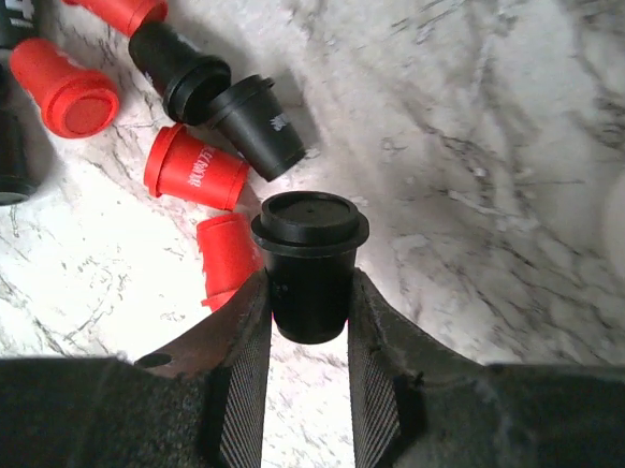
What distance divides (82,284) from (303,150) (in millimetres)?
140

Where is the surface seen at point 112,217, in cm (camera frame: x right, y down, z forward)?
(-10.5, -0.9, 22.2)

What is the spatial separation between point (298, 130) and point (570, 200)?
0.458 feet

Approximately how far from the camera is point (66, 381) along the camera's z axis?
0.107 ft

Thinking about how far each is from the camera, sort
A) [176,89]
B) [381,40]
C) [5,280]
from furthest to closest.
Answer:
[5,280] > [381,40] > [176,89]

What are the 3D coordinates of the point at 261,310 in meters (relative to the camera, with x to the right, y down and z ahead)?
(-0.013, 0.020, 0.108)

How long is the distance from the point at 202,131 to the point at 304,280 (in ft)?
0.402

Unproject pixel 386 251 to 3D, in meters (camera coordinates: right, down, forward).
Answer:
(0.037, 0.009, 0.214)

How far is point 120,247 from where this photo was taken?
223 millimetres

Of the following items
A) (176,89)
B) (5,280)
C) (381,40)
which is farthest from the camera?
(5,280)

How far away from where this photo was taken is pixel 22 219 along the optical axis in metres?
0.225

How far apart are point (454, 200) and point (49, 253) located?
0.214m

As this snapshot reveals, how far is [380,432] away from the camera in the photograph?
0.076 m

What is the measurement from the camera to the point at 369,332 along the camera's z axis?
92 mm

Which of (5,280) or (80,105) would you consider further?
(5,280)

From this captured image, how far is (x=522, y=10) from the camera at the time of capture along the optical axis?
198 millimetres

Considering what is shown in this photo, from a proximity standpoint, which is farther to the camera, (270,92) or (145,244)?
(145,244)

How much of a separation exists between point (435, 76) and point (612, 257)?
0.410 ft

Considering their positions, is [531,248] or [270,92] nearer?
[270,92]

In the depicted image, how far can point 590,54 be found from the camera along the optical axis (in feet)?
0.650

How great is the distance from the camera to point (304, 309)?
0.135 metres

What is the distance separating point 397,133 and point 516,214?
0.071 m

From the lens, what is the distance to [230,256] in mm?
192
